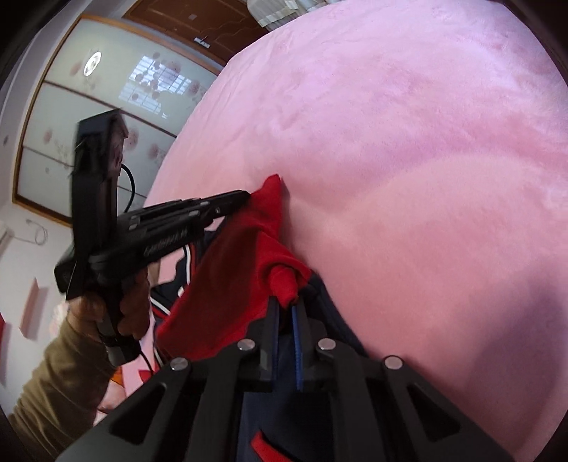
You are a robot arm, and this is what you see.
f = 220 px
**Question:** which of the red garment located at (227, 284) and the pink blanket located at (408, 160) does the camera see from farther away
Reply in plain English.
**Answer:** The red garment.

**Question:** which of the spot at (177, 407) and the spot at (365, 73) does the camera see from farther away
Reply in plain English.
**Answer:** The spot at (365, 73).

**Question:** which of the spot at (430, 177) and the spot at (177, 113) does the camera see from farther away
Reply in plain English.
**Answer:** The spot at (177, 113).

**Question:** which of the spot at (293, 256) and the spot at (333, 274) does the camera see from farther away
Reply in plain English.
**Answer:** The spot at (293, 256).

**Question:** How far is the red garment located at (227, 284) away from the pink blanket located at (408, 160)? Report lengths in millimeters. Reply in plain English.
**Answer:** Roughly 158 mm.

**Question:** How far away from the viewer does the spot at (231, 365) sit? Report lengths in millimeters. Reply in plain English.
**Answer:** It's about 67 mm away.

**Question:** Using depth, how far is the spot at (177, 113) from the spot at (333, 274)? Report lengths in millimeters. Reply in plain English.
**Answer:** Around 2138 mm, point to point.

